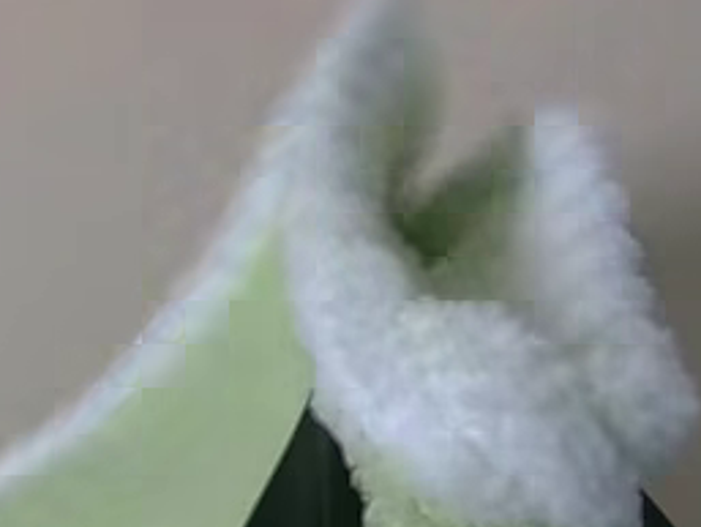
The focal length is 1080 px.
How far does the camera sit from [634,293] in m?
0.08

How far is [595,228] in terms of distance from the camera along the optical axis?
0.276 ft

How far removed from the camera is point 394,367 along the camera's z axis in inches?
2.69

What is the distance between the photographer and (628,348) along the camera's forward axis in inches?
2.88

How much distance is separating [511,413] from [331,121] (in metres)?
0.04

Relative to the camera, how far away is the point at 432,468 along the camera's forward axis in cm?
6.5

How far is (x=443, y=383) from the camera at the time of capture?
0.07 metres

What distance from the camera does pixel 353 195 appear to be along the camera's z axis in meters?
0.08

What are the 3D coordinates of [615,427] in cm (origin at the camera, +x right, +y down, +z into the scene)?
(1.7, 1.1, 7.1)

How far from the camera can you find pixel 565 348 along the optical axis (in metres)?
0.07

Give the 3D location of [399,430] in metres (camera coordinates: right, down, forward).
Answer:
(0.003, 0.010, 0.066)

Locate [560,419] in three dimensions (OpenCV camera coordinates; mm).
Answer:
(12, 9, 65)

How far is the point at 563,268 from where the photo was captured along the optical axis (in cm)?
8.0
